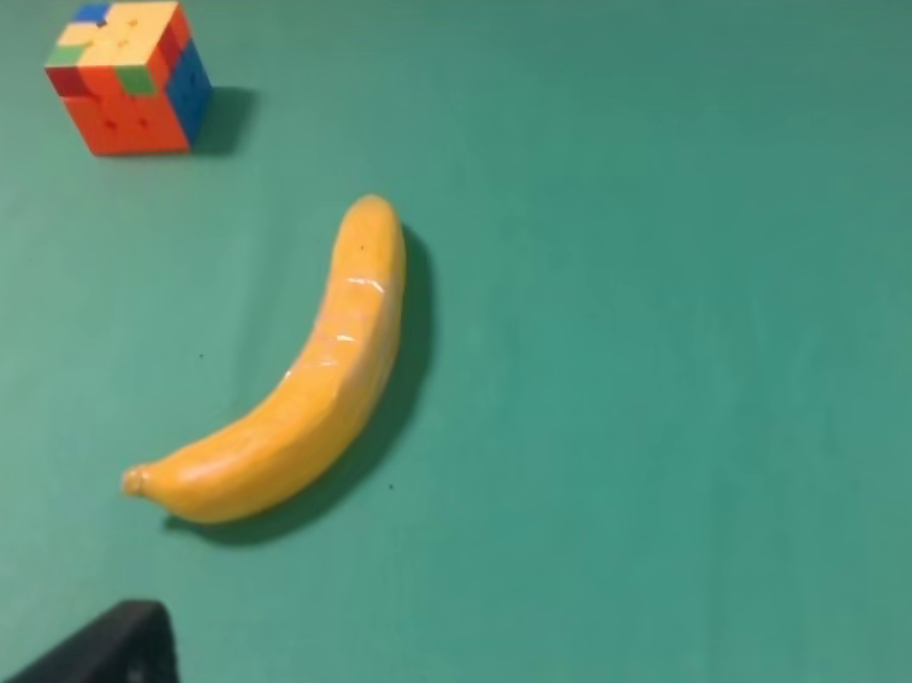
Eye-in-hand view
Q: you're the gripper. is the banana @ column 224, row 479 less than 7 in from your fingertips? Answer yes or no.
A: no
